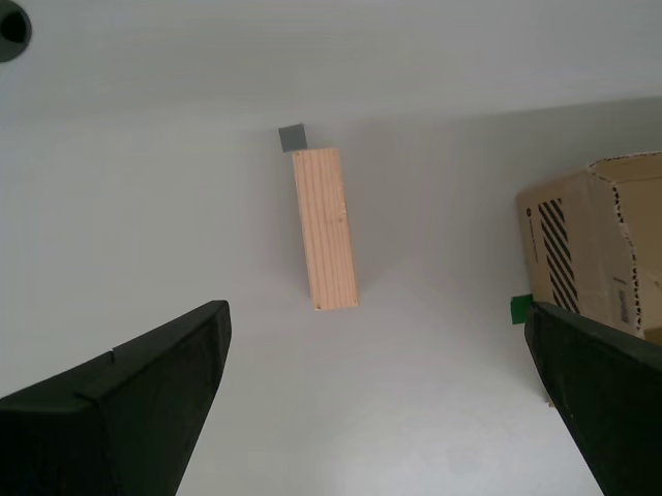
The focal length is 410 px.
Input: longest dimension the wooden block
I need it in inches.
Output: 4.7
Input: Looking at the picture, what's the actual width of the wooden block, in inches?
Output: 1.3
